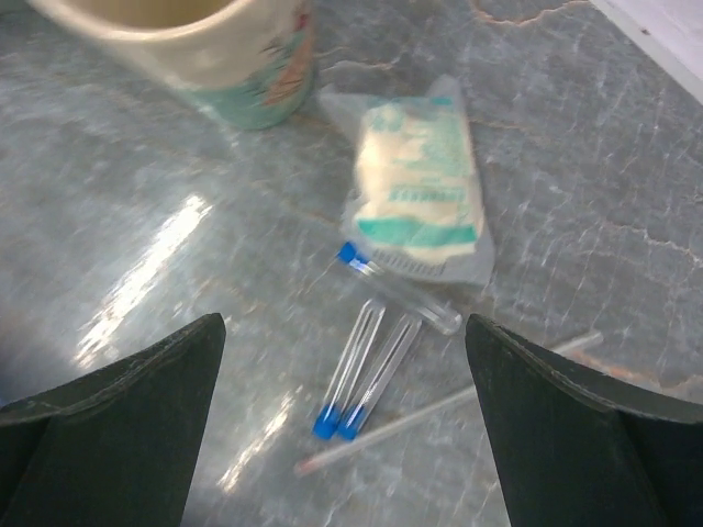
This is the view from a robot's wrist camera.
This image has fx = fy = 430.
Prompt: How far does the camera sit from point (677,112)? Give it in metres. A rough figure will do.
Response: The depth is 0.26 metres.

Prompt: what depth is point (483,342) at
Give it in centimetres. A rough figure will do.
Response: The camera is 13 centimetres from point (483,342).

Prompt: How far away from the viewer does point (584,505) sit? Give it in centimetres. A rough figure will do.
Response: Estimated at 8 centimetres.

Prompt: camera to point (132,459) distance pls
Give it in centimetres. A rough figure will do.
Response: Around 9 centimetres.

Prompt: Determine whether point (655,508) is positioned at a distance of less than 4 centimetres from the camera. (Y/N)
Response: N.

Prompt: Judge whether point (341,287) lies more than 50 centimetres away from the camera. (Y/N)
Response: N.

